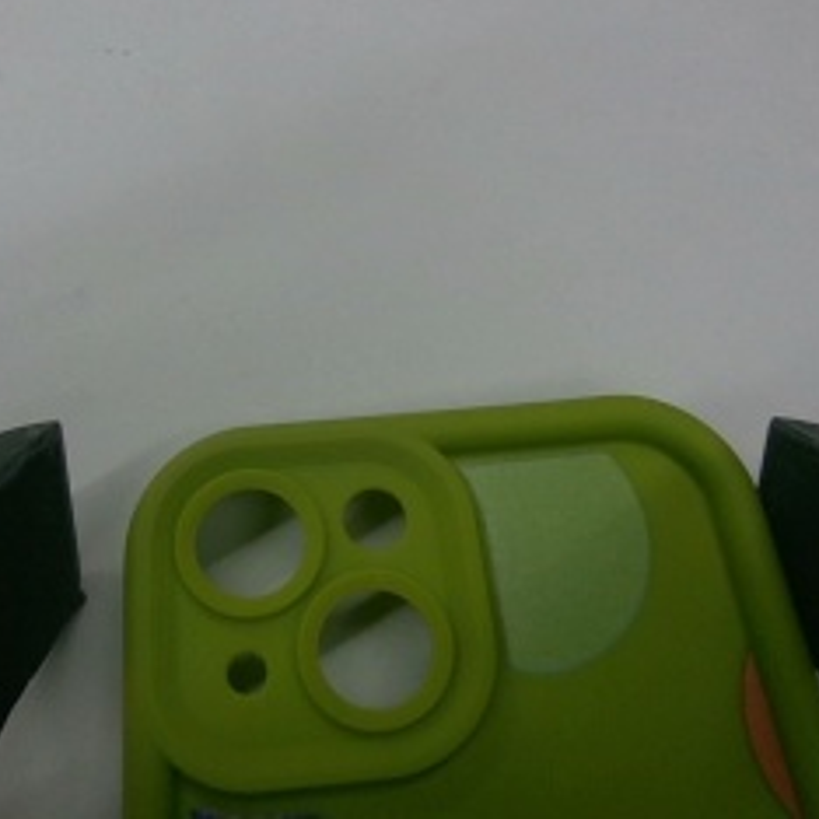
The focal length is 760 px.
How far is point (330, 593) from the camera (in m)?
0.088
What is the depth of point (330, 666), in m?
0.089
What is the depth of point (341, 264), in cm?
12.1
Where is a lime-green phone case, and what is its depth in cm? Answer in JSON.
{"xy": [523, 544], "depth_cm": 9.2}
